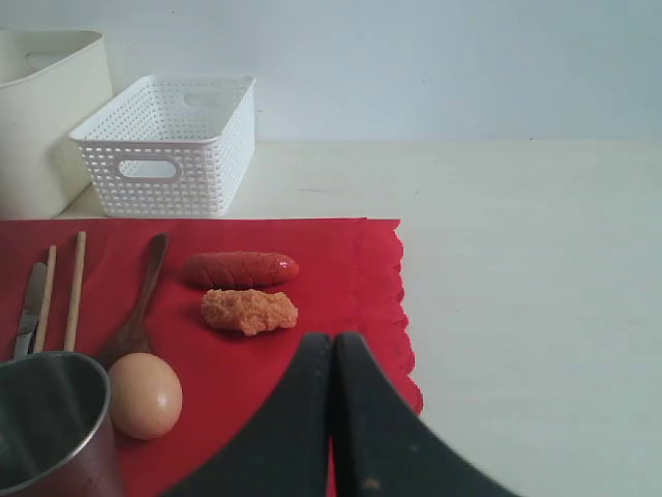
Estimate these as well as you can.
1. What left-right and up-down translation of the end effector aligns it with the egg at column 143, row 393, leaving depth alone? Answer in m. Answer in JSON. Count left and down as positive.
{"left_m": 0.10, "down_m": 0.12}
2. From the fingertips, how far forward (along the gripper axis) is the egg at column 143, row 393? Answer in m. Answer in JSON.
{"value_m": 0.14}
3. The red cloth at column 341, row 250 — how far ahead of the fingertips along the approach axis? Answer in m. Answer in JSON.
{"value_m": 0.32}
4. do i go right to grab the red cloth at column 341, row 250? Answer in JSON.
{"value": true}
